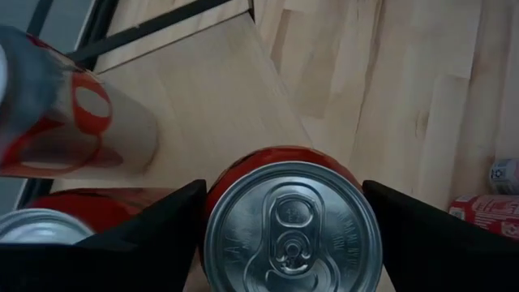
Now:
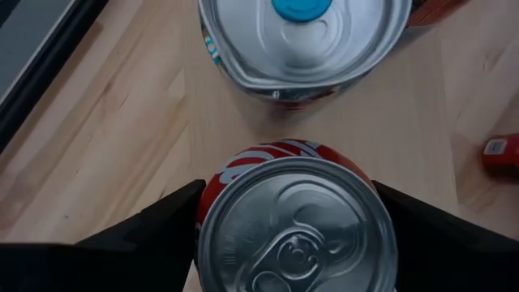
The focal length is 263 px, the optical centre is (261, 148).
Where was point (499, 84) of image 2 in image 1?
[438, 145]
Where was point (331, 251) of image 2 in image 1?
moved
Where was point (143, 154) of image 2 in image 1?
out of view
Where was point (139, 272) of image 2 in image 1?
on the gripper
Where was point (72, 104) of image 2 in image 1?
out of view
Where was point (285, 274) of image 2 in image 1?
moved
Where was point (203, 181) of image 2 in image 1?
on the gripper
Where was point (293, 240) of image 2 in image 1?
moved
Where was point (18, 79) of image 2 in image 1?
out of view
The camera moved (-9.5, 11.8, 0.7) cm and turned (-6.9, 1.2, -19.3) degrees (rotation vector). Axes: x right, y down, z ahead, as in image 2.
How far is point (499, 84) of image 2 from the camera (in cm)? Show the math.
In image 1: (438, 145)
Lens distortion: small
Corrected for the turn = (438, 145) rotated by (6.9, -1.2, 19.3) degrees = (426, 171)
Disparity in y = 171 − 84 = 87 px
Pixels from centre = 171 − 148 = 23 px
Depth = (focal length × move down − pixels from centre × move ahead) / disparity = (263 × 11.8 − 23 × 0.7) / 87 = (3103.4 − 16.1) / 87 = 3087.3 / 87 = 35.5 cm
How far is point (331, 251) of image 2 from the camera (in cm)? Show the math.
In image 1: it moved, so can't triangulate
Depth by eye ≈ 6.9 cm
